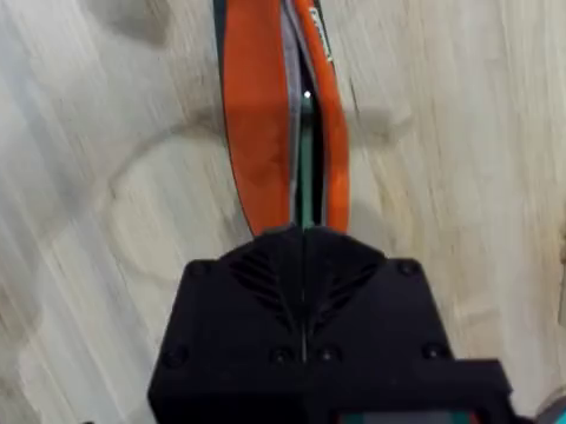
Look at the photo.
Input: Distance of pixel 509,306 relative to pixel 370,352 (mm)?
Output: 371
Input: how far away is pixel 188,98 from the camera in this shot
In mm, please.
Output: 340
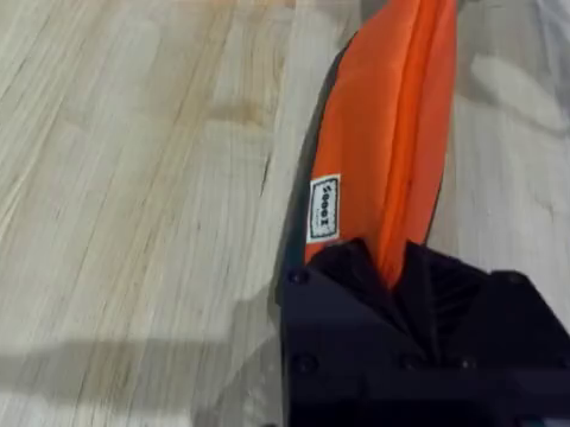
Input: Distance of pixel 208,211 relative to pixel 130,95 (mm)?
Output: 98
Input: how far away is pixel 223,127 from the camera in this shot
In mm, please.
Output: 293
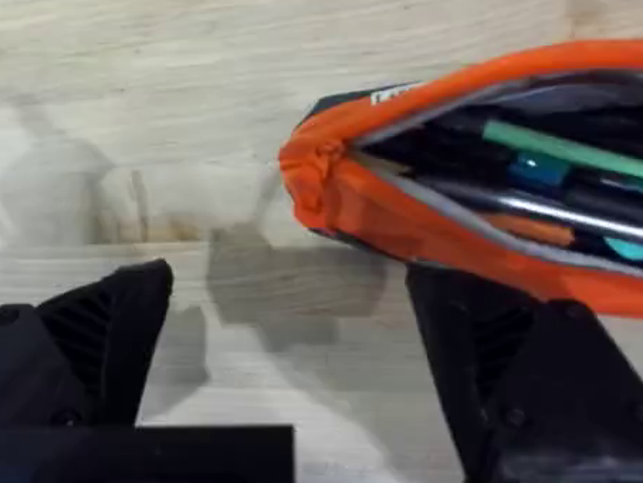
Input: Distance of pixel 639,80 relative to pixel 429,411 (mm)?
Output: 196
Input: how far away is pixel 385,465 from the camera in this shot
In mm, please.
Output: 311
